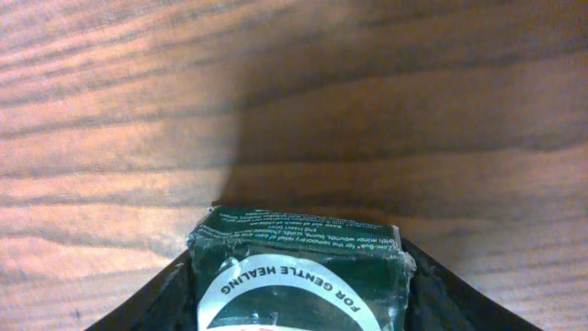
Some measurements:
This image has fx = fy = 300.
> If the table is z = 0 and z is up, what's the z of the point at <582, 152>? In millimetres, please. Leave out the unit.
0
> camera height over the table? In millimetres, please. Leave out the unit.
96
